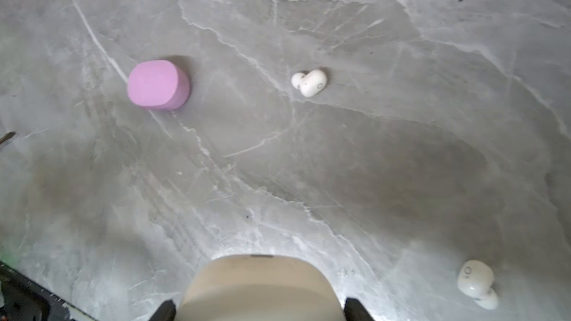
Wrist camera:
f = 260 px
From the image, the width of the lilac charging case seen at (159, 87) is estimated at 4.3 cm.
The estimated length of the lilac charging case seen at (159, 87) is 6.1 cm.
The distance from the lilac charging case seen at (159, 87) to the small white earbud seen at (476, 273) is 26.9 cm.
